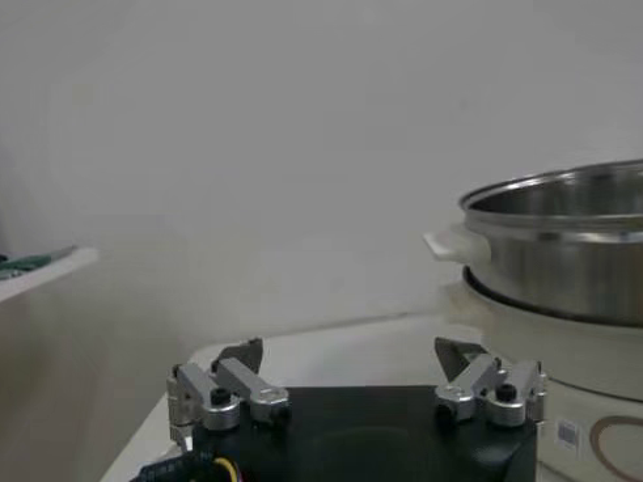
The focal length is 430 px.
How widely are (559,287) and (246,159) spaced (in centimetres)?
51.4

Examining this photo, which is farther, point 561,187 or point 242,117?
point 242,117

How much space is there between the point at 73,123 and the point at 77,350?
397 millimetres

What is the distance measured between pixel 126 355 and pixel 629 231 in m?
0.774

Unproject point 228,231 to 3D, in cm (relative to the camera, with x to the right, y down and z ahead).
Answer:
(-15.4, -1.6, 71.6)

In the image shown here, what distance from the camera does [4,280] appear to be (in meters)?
0.476

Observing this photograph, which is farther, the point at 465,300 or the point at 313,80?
the point at 313,80

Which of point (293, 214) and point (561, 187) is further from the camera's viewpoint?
point (293, 214)

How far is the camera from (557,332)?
0.303 meters

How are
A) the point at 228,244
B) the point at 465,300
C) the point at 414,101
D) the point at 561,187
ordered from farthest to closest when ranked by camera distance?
the point at 228,244, the point at 414,101, the point at 561,187, the point at 465,300

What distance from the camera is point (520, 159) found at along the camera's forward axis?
0.662 m

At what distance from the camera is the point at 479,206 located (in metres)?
0.434

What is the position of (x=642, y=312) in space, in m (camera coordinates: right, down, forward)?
(0.198, 0.044, 0.263)

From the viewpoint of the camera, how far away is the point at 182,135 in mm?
691

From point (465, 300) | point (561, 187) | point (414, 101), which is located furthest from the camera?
point (414, 101)

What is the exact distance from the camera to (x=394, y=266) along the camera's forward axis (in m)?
0.710

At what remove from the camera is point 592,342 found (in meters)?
0.288

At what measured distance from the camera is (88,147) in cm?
70.4

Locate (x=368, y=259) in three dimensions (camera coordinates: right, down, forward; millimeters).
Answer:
(77, 31, 711)

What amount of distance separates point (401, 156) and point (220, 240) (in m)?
0.323

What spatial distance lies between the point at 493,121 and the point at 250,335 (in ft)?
1.725

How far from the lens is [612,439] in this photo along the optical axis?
0.954ft

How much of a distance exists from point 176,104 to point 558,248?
59.5cm
